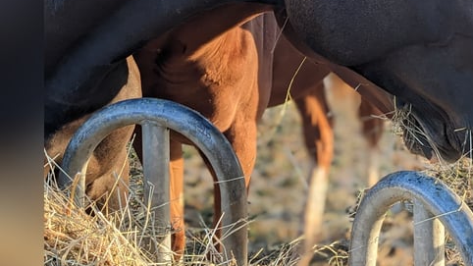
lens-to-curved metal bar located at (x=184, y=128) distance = 2.10 m
